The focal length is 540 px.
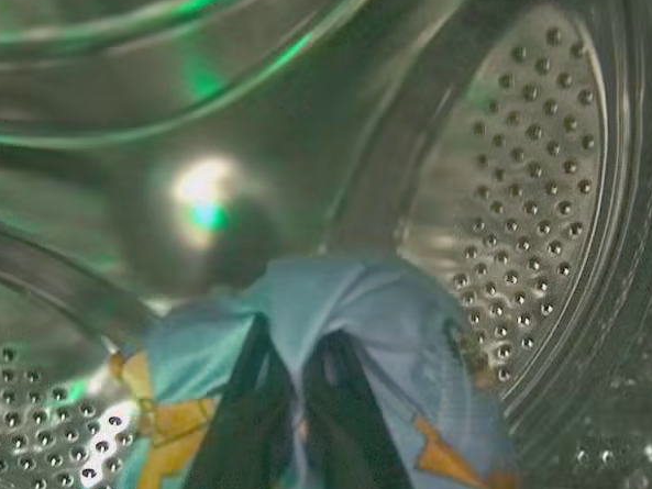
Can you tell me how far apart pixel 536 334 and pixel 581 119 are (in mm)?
120

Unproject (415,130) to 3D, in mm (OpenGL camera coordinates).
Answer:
(43, 55, -260)

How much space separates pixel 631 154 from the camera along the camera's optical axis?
10.50 inches

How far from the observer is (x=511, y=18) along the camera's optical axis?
0.816 feet

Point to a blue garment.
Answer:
(379, 319)

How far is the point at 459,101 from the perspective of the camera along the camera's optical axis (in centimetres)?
26.1

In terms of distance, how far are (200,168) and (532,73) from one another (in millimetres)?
166

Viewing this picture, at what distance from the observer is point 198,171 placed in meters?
0.245

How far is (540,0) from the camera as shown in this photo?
0.244 meters

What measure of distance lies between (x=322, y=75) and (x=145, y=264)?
122 mm

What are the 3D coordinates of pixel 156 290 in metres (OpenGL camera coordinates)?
(-0.083, -0.022, -0.261)

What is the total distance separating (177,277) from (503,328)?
17.8 centimetres

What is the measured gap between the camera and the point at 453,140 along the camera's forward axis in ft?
0.882

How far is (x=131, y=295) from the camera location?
26.1cm

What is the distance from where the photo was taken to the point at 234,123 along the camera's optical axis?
0.240 metres
